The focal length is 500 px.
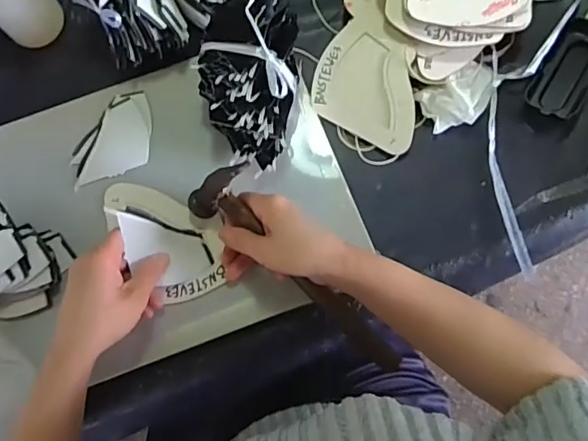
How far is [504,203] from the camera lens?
49.8cm

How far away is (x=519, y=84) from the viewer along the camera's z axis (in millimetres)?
512

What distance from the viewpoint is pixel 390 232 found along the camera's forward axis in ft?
1.64

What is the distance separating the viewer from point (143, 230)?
0.45 m

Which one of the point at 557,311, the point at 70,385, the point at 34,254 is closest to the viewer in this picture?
the point at 70,385

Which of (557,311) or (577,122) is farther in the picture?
(557,311)

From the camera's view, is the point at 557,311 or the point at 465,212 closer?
the point at 465,212

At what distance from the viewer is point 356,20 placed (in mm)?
529

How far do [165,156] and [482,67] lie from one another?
0.34 metres

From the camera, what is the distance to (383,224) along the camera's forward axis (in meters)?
0.50

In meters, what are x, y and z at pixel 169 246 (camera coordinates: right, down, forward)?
(-0.118, 0.024, 0.469)

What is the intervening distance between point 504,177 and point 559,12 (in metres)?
0.19

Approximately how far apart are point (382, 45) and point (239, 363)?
0.36 metres

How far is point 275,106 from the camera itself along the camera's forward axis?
450 mm

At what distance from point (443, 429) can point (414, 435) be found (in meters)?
0.02

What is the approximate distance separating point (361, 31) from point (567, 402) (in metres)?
0.39

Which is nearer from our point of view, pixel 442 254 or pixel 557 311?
pixel 442 254

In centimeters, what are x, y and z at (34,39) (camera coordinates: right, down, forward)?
(-28.3, -19.8, 54.0)

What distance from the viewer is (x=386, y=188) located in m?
0.51

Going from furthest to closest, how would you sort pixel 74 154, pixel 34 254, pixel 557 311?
pixel 557 311
pixel 74 154
pixel 34 254

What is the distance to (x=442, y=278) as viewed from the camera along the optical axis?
0.49 meters

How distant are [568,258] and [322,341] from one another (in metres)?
0.94

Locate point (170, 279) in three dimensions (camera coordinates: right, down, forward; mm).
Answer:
(-117, 56, 469)
